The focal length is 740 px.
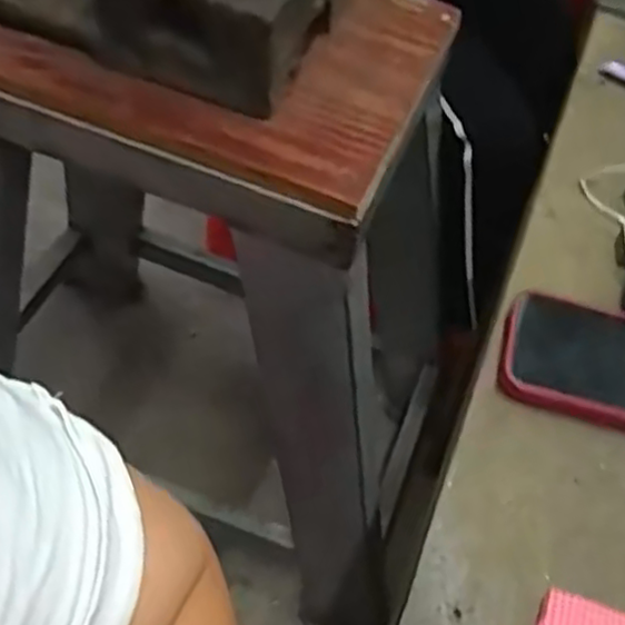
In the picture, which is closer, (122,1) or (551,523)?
(551,523)

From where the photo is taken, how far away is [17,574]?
199mm

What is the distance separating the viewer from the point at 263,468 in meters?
1.144

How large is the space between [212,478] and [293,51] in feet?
2.358

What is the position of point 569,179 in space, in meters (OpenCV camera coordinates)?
(0.191, -0.096, 0.548)

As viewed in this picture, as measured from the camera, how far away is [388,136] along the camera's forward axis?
2.007 feet

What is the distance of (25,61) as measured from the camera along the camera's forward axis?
618 mm

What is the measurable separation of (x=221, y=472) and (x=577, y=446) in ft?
2.715

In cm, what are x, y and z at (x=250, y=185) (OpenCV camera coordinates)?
(-4.2, -9.0, 58.2)

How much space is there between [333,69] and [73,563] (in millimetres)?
526

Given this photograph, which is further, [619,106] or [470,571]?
[619,106]

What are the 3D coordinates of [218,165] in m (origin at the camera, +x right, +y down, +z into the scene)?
(-0.065, -0.103, 0.583)

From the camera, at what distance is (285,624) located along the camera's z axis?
3.264ft

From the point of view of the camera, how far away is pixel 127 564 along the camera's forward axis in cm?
23.8

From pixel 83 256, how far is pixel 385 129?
2.398 feet

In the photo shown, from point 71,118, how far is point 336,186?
8.00 inches

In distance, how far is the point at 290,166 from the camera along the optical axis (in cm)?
57.0

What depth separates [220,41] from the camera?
0.563 m

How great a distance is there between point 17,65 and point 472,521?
1.578ft

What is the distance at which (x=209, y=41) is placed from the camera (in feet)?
1.864
